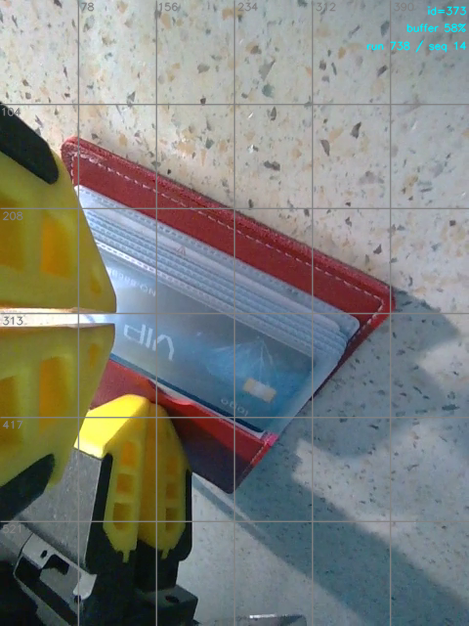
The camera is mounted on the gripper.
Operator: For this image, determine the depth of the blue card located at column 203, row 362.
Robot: 5.3 in.
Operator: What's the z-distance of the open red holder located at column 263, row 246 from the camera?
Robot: 4.3 in.
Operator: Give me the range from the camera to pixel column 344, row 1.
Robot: 2.9 in.
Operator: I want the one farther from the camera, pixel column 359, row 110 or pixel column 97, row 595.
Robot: Pixel column 97, row 595.
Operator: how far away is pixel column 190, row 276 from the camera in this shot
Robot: 4.6 in.
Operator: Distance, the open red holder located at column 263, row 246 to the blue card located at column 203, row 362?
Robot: 1.9 in.
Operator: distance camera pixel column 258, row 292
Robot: 4.5 in.
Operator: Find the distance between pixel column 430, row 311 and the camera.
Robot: 4.2 in.
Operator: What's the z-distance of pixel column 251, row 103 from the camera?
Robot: 3.5 in.
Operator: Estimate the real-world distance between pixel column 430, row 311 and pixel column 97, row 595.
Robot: 5.6 in.
